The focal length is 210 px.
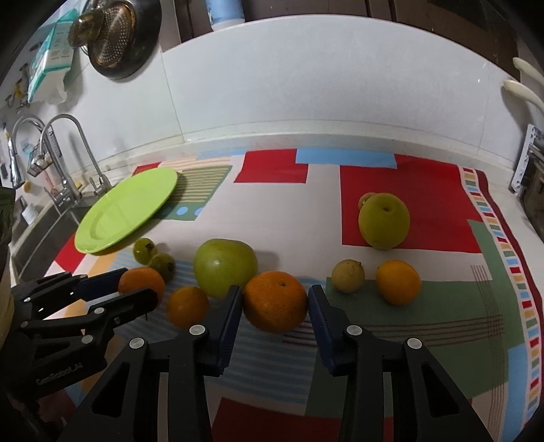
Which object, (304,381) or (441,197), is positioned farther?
(441,197)

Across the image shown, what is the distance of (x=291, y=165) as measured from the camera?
304 mm

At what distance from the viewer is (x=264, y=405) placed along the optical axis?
4.01 inches

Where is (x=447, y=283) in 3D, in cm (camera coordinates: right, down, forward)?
(15.8, 4.6, 14.0)

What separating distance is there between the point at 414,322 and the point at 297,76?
0.345 m

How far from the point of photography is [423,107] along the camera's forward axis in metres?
0.230

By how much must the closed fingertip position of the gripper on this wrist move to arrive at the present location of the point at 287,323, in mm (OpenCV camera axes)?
(6, 14, -18)

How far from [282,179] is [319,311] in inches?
8.84

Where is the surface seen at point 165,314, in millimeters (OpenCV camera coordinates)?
(-97, 71, 158)

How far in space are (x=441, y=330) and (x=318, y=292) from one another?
0.116 meters

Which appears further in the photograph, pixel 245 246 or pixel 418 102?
pixel 418 102

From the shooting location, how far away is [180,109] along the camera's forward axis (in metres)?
0.327

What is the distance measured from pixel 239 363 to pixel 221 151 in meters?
0.348

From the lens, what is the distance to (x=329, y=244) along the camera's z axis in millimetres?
196

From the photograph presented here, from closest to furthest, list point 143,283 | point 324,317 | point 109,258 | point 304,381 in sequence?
point 324,317, point 304,381, point 143,283, point 109,258

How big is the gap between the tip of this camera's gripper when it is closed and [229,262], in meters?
0.038

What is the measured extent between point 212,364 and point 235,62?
1.241ft

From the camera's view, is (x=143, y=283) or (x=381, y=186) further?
(x=381, y=186)

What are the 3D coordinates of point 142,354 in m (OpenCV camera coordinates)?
(-0.049, 0.045, 0.057)

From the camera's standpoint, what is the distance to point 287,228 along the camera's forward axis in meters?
0.217

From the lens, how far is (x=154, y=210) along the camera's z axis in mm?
245

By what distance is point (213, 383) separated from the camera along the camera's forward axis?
11.5cm

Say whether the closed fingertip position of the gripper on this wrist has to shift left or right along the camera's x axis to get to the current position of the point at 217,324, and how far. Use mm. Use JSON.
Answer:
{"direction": "left", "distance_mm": 26}

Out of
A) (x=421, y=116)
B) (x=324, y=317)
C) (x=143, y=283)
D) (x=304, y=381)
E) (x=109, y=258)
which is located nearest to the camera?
(x=324, y=317)

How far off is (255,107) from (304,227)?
0.772 feet

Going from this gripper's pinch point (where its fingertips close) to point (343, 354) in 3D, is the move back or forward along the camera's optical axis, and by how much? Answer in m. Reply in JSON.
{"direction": "back", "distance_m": 0.062}

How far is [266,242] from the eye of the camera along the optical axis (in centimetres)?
20.8
